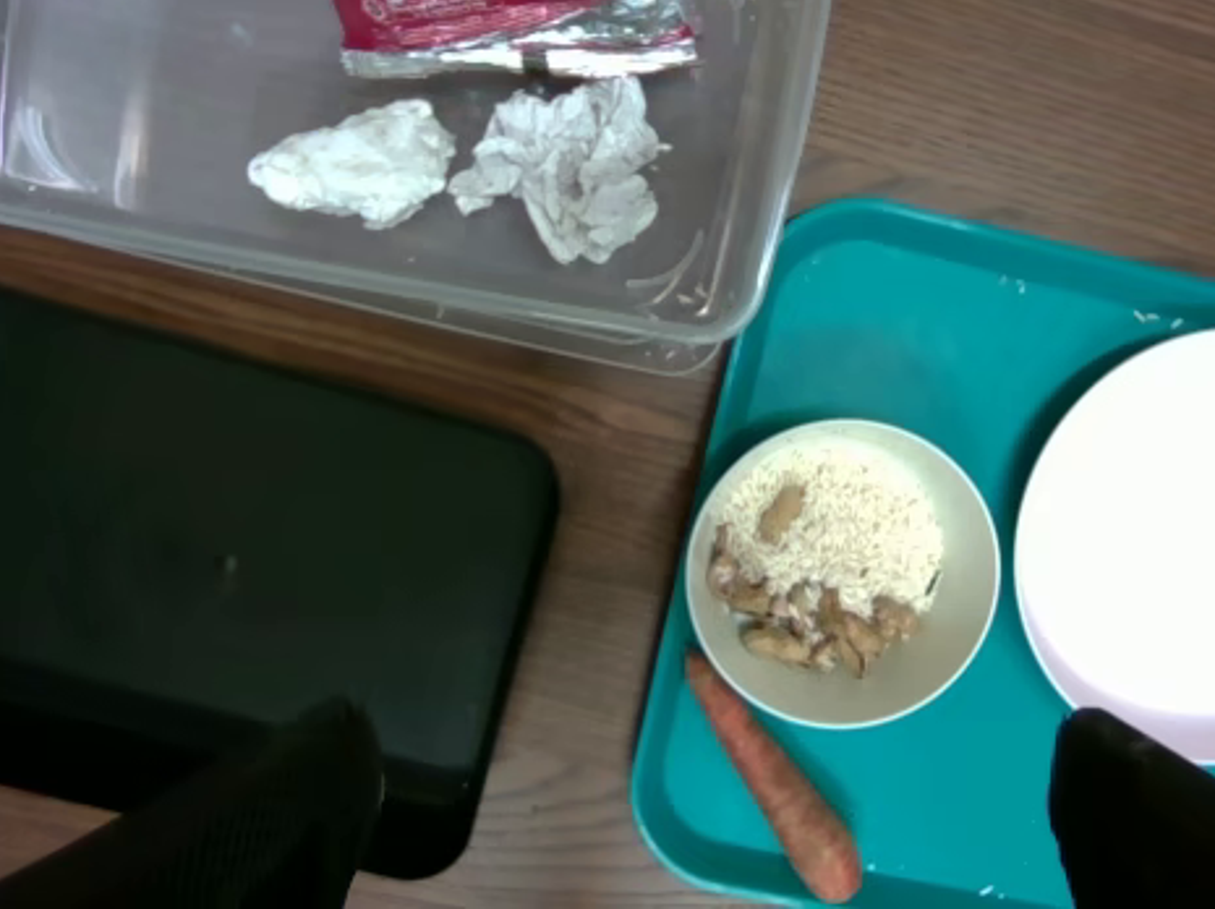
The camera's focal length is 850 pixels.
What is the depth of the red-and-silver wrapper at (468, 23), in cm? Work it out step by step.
Actual span ≈ 12.4 cm
Opposite edges: (340, 23), (688, 23)
Span in the image = 688 - 340 = 348 px
Depth = focal length × actual span / span in the image = 850 × 12.4 / 348 = 30.3 cm
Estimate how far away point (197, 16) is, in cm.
33.5
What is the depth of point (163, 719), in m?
0.36
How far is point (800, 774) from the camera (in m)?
0.36
